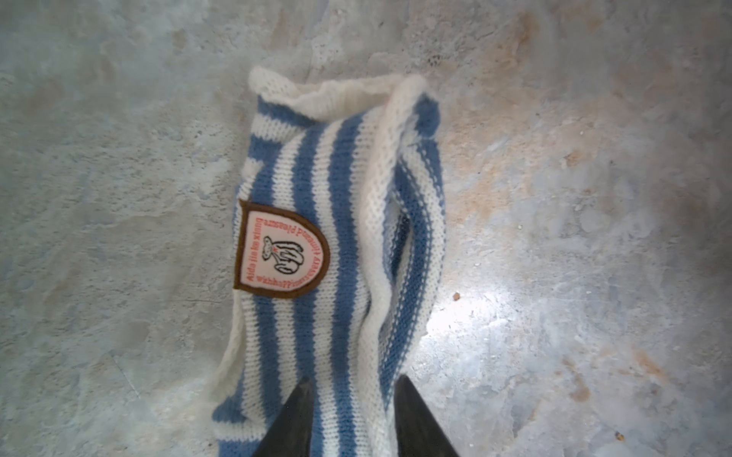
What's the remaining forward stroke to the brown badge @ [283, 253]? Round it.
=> 3 cm
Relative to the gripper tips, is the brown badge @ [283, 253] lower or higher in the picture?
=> Higher
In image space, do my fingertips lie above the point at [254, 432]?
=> Yes
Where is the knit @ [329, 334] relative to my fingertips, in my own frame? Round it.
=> Left 1 cm; up 0 cm; forward 2 cm
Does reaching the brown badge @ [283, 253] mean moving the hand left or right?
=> Left
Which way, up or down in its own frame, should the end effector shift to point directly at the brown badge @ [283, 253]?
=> Up
